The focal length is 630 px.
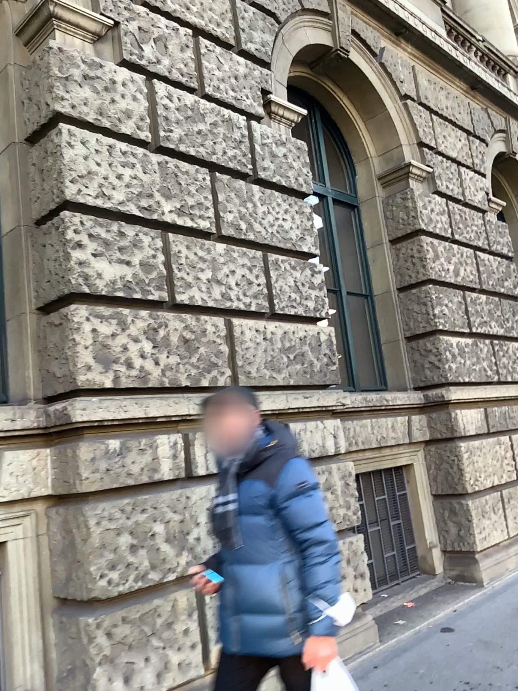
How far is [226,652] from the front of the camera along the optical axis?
228cm

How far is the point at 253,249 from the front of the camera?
172 inches

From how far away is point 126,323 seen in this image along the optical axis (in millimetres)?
3436

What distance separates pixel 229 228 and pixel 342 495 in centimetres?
202

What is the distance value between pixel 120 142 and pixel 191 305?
3.42 feet

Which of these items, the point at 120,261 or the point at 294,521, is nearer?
the point at 294,521

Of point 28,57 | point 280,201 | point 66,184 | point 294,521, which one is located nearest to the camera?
point 294,521

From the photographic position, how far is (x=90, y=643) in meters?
2.99

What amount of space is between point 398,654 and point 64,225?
137 inches

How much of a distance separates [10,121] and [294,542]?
2.93 m

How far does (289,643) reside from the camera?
2.21 m

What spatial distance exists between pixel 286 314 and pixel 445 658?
8.13 ft

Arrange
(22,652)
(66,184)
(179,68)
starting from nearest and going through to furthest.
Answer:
(22,652)
(66,184)
(179,68)

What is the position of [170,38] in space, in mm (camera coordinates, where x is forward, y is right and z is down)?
(4165, -593, -2056)

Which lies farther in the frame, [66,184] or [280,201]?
[280,201]

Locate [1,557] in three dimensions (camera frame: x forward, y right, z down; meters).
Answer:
(3.10, -1.26, 1.04)

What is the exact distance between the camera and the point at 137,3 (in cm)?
400

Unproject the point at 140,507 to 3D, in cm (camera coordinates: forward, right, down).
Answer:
(327, -61, 84)

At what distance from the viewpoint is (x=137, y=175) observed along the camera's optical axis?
3.70m

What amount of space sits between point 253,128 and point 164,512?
2869mm

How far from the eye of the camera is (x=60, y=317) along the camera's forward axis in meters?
3.32

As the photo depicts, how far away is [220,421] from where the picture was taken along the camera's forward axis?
242cm

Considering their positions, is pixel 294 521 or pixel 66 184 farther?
pixel 66 184
